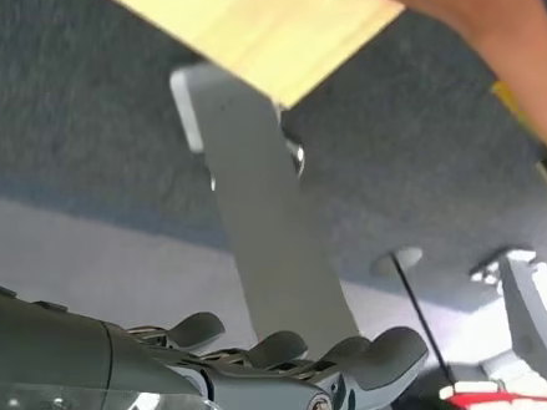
depth reading for the surface at (80, 251)	1.91 m.
depth reading for the surface at (391, 221)	2.47 m.
depth reading for the surface at (181, 75)	1.41 m.
depth reading for the surface at (452, 86)	1.82 m.
depth reading for the surface at (34, 96)	1.34 m.
depth reading for the surface at (345, 327)	1.03 m.
the surface at (181, 75)–the surface at (80, 251) distance	0.84 m.
the surface at (49, 187) z-depth	1.62 m.
